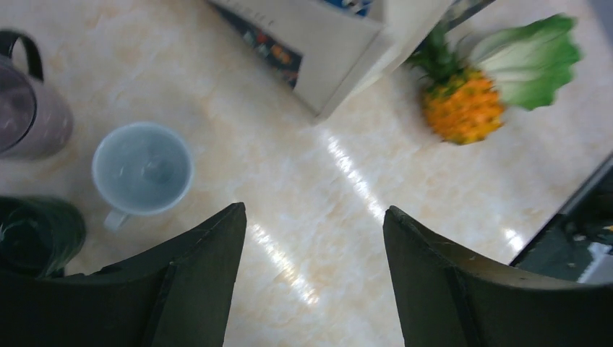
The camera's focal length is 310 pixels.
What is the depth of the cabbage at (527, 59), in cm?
48.8
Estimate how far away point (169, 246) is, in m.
0.094
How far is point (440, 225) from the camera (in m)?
0.494
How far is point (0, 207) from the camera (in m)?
0.303
